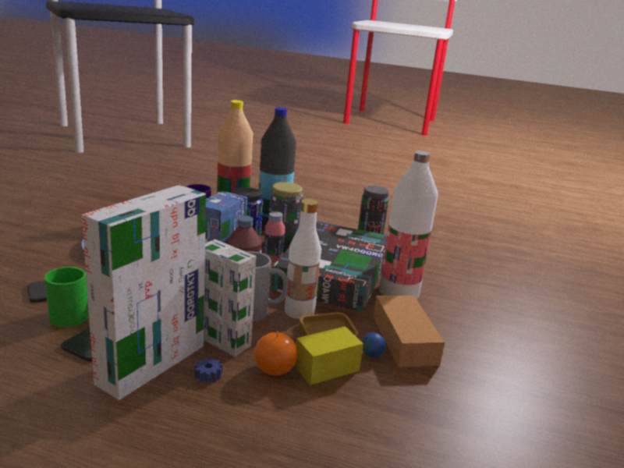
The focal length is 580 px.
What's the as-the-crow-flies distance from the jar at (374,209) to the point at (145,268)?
Just about 69.6 cm.
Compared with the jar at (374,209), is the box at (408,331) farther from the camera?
no
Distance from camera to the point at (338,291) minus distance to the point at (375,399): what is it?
Around 24.8 cm deeper.
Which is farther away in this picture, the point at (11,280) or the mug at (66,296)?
The point at (11,280) sits farther back.
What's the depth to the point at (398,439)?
The camera is 83.6 cm from the point at (398,439).
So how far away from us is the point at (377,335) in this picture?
The depth is 100.7 cm.
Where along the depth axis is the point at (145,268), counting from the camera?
Maybe 82.6 cm.
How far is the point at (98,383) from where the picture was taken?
Roughly 87.7 cm.
